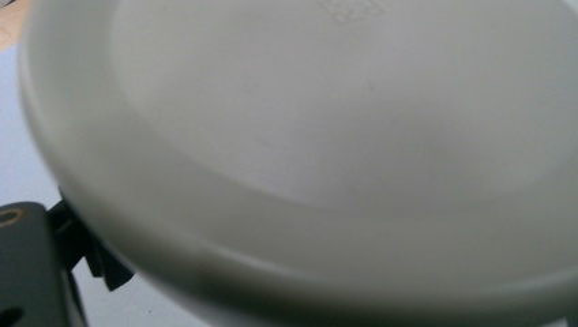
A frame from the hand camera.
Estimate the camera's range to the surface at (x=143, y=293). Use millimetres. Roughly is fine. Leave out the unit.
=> 173
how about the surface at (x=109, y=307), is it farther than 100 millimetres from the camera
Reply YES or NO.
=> YES
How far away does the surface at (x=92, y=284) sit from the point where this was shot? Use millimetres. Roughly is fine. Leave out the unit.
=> 175
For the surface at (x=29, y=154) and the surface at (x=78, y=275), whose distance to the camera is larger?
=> surface at (x=29, y=154)
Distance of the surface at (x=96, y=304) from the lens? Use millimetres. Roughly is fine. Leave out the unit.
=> 169
